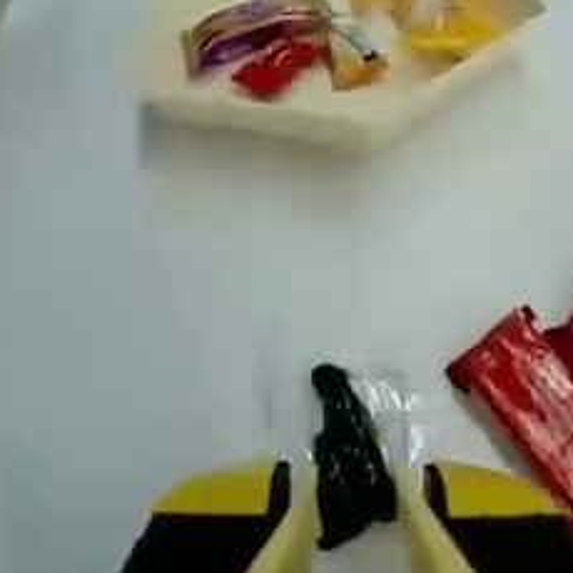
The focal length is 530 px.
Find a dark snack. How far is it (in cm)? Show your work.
Position in the image: (357, 497)
Endpoints: (314, 457), (382, 453)
Apparent size = sqrt((382 - 314)^2 + (457 - 453)^2) = 68 px
True size: about 1.9 cm
Distance = focal length * true size / apparent size = 530 * 1.9 / 68 = 14.8 cm
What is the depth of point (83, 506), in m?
0.15
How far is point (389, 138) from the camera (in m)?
0.22
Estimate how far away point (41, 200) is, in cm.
23.7
